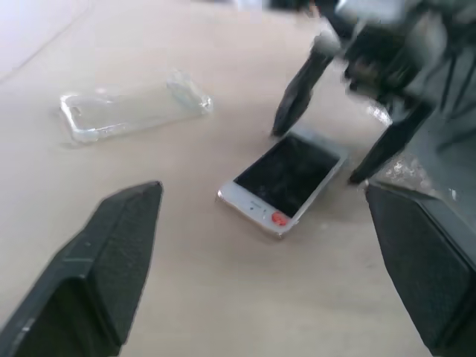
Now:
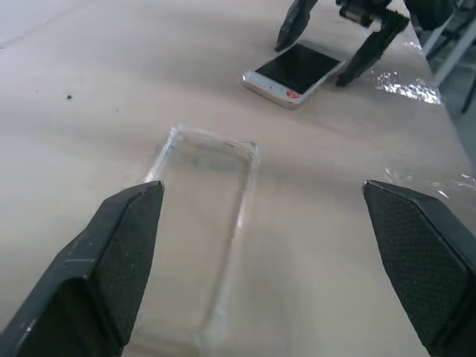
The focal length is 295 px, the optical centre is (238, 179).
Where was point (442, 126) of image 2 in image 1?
hidden
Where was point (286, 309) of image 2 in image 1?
out of view
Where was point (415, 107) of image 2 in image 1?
hidden
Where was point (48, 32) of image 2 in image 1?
out of view
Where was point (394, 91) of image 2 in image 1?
hidden
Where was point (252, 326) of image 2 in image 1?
out of view
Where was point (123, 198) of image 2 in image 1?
on the gripper
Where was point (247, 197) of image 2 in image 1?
out of view
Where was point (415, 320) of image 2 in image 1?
on the gripper
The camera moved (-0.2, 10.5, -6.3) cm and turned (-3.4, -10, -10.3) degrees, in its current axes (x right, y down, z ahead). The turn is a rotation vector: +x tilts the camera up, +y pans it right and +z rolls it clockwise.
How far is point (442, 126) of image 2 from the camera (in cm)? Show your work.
Match in image 1: hidden, so can't triangulate
Depth by eye ≈ 25.3 cm
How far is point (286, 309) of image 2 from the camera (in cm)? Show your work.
Match in image 1: out of view, so can't triangulate
Depth by eye ≈ 13.2 cm
